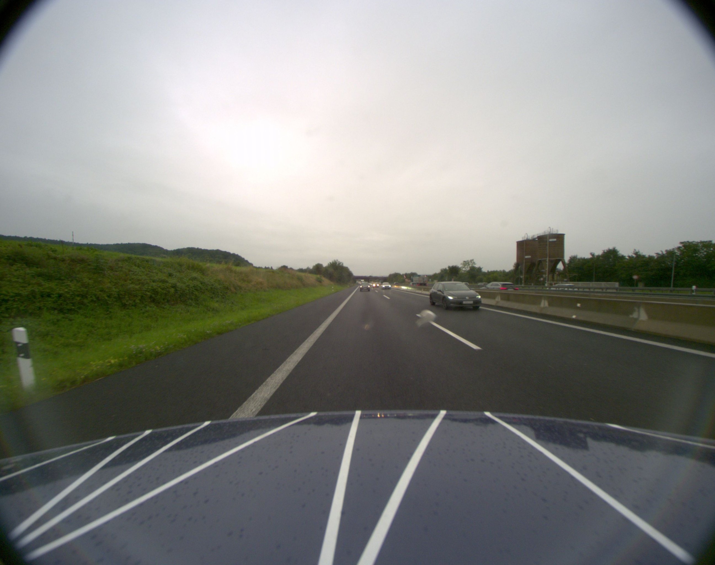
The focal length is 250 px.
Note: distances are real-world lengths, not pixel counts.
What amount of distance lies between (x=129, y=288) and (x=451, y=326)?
12633 mm

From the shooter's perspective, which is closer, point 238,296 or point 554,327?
point 554,327

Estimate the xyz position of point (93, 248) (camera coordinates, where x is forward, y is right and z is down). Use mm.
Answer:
(15092, -15965, -2183)

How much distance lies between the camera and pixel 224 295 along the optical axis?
16.4m

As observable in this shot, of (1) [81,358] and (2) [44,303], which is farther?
(2) [44,303]

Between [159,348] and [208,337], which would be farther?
[208,337]

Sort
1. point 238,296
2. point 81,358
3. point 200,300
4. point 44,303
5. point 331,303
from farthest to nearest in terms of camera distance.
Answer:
point 331,303 > point 238,296 > point 200,300 > point 44,303 > point 81,358

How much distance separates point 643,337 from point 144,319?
15777 millimetres

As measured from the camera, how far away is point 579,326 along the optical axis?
8201 mm

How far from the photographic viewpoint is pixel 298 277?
40.2 metres

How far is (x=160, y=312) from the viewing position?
35.2ft

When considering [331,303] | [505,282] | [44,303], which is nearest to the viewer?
[44,303]

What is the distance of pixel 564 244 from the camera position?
6997cm

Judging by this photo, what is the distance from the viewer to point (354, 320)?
10.9 meters

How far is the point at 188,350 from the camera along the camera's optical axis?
6.80 meters

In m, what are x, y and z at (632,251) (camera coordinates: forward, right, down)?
(64.54, 70.28, -8.66)

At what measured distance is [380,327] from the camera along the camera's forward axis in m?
9.20

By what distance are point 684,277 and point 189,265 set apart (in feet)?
279

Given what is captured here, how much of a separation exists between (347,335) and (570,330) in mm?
6916

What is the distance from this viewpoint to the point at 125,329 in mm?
8359

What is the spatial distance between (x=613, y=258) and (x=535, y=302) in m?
86.9

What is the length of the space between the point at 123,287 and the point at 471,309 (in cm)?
1593

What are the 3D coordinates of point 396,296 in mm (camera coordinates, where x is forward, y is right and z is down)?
(26695, 3987, 1194)
